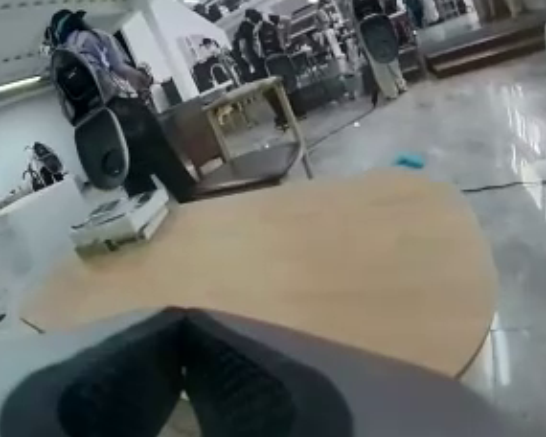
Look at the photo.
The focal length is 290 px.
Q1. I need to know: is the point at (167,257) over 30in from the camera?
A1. Nope.

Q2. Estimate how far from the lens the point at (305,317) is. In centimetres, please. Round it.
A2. About 35cm.

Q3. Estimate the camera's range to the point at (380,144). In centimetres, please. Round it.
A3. About 198cm.

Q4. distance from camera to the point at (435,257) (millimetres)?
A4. About 356mm.

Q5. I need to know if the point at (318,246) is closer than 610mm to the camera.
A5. Yep.

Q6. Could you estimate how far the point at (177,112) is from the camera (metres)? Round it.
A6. About 2.11m.

